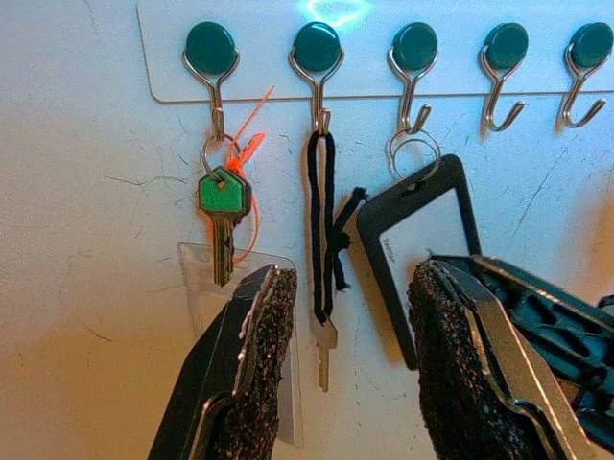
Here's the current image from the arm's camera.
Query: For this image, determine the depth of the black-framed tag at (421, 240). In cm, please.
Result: Approximately 14.8 centimeters.
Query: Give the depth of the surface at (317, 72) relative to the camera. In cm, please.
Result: Approximately 12.5 centimeters.
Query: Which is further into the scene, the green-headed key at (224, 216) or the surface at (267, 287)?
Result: The green-headed key at (224, 216).
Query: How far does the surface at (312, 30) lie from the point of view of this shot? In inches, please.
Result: Approximately 4.7 inches.
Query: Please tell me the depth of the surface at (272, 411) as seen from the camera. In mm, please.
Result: Approximately 84 millimeters.
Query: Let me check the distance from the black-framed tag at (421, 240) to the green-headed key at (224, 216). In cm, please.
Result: Approximately 7.4 centimeters.
